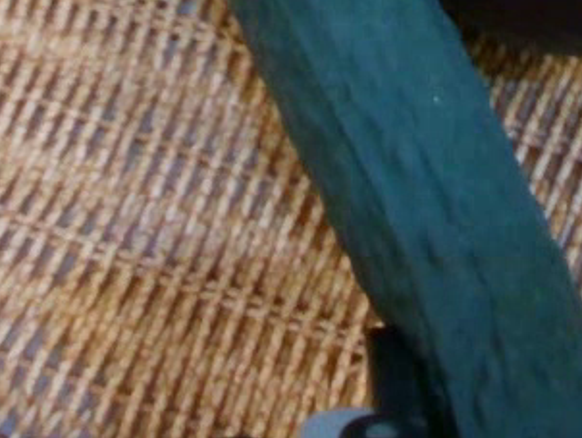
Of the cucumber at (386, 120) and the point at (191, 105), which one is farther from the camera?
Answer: point at (191, 105)
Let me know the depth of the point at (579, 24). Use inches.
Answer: 9.0
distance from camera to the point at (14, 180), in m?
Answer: 0.267
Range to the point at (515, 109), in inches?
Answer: 10.4
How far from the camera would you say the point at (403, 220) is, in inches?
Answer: 7.0
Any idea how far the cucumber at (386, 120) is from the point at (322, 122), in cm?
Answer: 1.3
